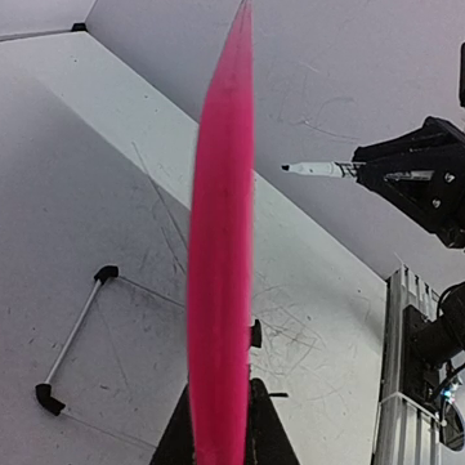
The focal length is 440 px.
the white marker near (331, 171) depth estimate - 283mm
the white marker near (331, 171) lateral displacement - 67mm right
